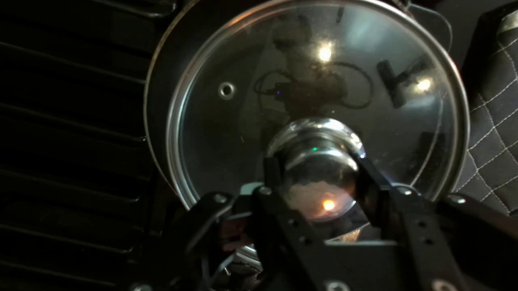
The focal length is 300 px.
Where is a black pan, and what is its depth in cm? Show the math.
Pixel: (159, 105)
Edges: (143, 106), (466, 94)
Size in pixels = √((466 - 143)² + (106 - 94)²) = 323 px
Physical size ≈ 19.8 cm
Distance from the camera = focal length · physical size / size in pixels = 300 · 19.8 / 323 = 18.4 cm
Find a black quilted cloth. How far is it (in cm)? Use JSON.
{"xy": [493, 121], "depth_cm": 27.7}
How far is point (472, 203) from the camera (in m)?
0.12
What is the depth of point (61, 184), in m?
0.27
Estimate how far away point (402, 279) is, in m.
0.08
